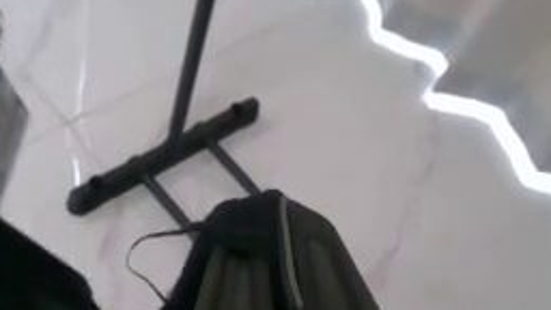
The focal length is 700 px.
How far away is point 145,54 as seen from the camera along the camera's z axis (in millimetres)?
1346

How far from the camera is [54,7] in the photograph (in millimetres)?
1357

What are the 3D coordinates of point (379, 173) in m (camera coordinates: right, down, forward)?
(0.192, 0.037, 1.326)

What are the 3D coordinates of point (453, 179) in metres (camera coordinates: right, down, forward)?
(0.333, 0.050, 1.355)

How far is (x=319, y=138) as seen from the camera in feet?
4.39

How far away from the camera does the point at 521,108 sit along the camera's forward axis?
1.40m

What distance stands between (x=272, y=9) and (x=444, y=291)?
0.67 meters

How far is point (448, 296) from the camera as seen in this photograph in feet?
3.98

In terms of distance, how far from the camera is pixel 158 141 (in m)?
1.25

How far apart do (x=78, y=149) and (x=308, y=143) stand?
0.42 m

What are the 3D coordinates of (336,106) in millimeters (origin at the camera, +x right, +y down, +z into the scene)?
(116, -90, 1387)

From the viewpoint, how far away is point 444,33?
56.80 inches

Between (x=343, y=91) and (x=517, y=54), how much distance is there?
32.1cm

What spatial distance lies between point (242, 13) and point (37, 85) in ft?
1.46

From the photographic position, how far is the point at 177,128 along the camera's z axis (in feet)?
3.78

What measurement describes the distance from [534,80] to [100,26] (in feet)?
2.70

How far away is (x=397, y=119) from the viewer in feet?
4.61

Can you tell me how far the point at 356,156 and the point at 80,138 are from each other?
1.662ft
